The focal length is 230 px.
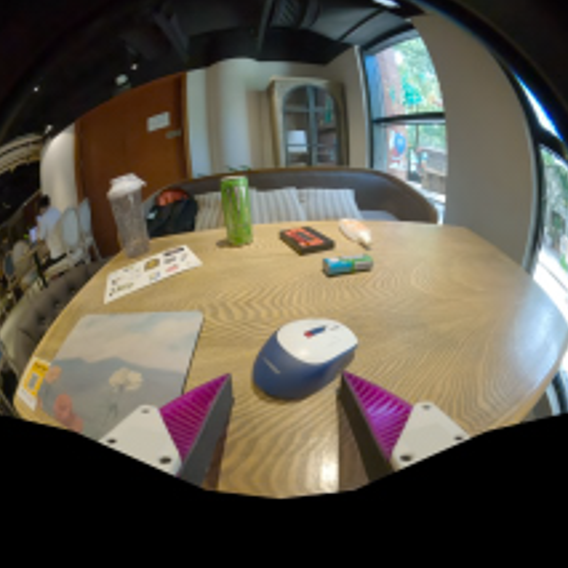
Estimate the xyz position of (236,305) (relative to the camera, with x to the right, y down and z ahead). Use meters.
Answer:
(-0.067, 0.029, 0.319)

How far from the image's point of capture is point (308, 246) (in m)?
0.447

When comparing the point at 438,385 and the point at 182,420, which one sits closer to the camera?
the point at 182,420

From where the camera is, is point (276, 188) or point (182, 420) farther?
point (276, 188)

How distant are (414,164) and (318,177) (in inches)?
38.35

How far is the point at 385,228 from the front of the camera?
23.00 inches

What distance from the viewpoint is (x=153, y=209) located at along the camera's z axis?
1377 mm

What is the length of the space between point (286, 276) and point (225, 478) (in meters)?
0.308

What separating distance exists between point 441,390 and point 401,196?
1412 millimetres

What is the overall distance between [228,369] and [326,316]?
5.41 inches

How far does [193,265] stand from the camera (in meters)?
0.440

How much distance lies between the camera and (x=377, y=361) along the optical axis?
0.721ft

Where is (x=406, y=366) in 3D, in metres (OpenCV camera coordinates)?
(0.128, 0.085, 0.208)

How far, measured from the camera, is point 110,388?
0.186 metres

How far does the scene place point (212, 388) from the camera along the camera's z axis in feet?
0.422

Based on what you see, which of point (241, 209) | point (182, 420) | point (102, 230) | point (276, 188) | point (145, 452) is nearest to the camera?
point (145, 452)

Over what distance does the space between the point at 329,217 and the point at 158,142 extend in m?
2.696

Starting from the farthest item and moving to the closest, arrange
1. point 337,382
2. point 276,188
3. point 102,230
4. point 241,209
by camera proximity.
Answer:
1. point 102,230
2. point 276,188
3. point 241,209
4. point 337,382

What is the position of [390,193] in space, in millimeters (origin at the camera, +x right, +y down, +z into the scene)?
(717, -610, 1368)

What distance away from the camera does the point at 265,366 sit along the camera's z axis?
0.638 ft

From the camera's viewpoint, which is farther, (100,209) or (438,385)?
(100,209)

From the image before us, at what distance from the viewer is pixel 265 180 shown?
1452 millimetres

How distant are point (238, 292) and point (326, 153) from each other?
274.5cm
